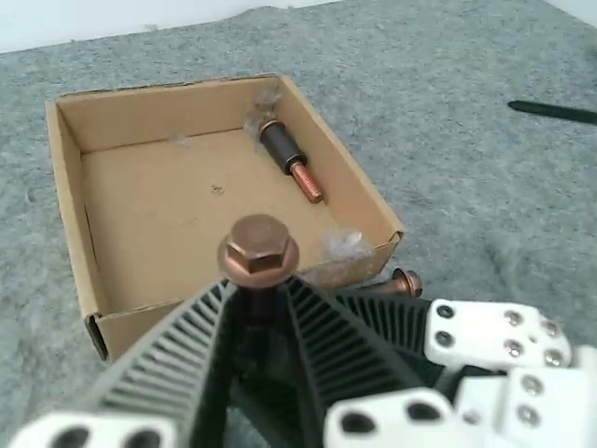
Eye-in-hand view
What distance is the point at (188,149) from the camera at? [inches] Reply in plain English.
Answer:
It's 11.9 inches away.
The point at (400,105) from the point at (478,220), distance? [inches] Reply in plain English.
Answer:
It's about 5.3 inches.
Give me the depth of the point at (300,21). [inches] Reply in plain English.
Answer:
Looks like 17.6 inches.
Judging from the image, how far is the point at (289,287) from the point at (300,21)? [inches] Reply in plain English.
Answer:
It's about 15.9 inches.
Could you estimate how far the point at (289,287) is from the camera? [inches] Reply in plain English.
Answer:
4.7 inches or so.
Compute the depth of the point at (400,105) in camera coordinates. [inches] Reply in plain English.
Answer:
I'd estimate 14.6 inches.
